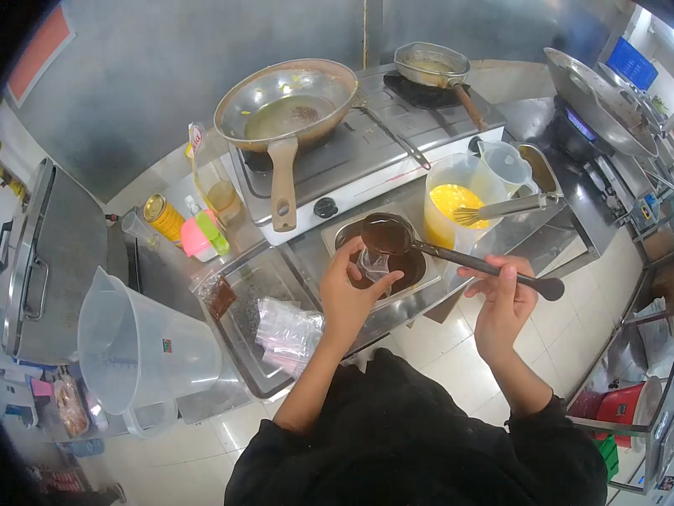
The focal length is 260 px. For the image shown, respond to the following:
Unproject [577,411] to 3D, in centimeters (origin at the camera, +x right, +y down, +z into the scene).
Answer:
(150.7, 102.0, 85.4)

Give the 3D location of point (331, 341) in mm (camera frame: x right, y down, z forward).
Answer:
(-9, 114, 321)

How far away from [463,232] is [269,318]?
0.397 metres

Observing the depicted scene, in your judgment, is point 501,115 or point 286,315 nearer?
point 286,315

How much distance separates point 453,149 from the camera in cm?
55.5

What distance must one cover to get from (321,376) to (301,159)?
37.5 cm

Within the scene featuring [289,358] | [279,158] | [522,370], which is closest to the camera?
[522,370]

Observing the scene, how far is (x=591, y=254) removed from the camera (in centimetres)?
52.1

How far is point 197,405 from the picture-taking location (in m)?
0.446

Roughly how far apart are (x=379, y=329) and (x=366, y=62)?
91.0 cm

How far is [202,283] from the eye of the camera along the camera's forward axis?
1.720ft

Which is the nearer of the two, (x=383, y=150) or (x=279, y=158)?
(x=279, y=158)

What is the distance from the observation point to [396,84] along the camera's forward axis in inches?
23.52

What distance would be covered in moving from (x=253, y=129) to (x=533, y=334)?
1715 millimetres

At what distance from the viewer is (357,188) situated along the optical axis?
0.529 m

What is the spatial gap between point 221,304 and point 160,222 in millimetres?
235

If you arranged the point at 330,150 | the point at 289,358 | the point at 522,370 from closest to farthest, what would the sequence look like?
the point at 522,370 < the point at 289,358 < the point at 330,150

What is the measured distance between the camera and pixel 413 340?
1138mm

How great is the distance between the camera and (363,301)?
1.033ft

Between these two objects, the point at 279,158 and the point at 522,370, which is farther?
the point at 279,158

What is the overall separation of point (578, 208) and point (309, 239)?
0.868m

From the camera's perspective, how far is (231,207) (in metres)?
0.602

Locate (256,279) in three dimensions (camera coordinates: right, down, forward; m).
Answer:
(-0.184, 0.058, 0.565)
